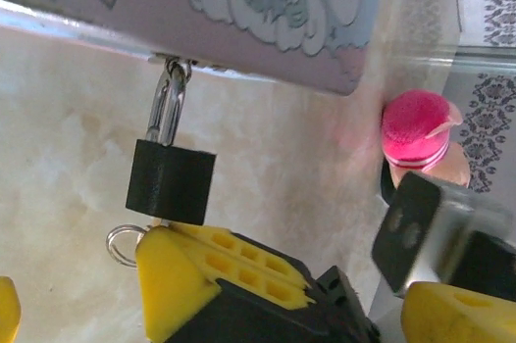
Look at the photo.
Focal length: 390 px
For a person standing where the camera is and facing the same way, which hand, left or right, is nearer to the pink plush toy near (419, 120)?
right
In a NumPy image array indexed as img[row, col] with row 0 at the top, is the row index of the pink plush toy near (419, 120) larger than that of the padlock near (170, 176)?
no
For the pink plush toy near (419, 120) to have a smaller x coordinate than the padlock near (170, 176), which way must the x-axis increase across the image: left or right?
left
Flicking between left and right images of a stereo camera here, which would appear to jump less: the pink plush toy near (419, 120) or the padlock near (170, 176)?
the pink plush toy
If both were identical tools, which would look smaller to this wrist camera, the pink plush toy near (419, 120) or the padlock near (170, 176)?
the pink plush toy
